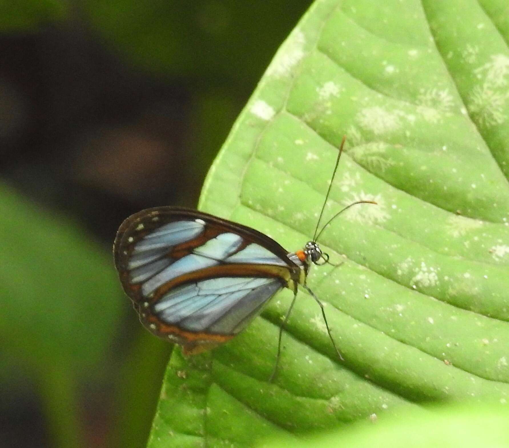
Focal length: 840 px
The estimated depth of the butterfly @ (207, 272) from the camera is 4.2 inches.
